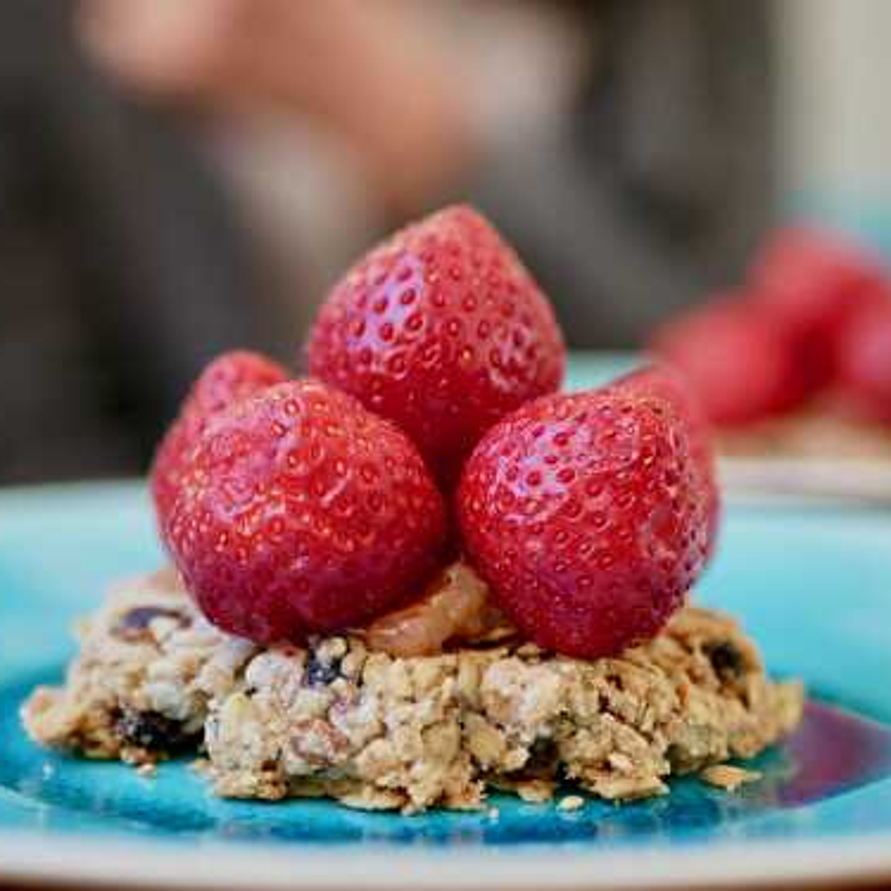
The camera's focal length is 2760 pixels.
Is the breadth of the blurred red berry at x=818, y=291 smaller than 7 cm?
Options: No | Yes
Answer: Yes
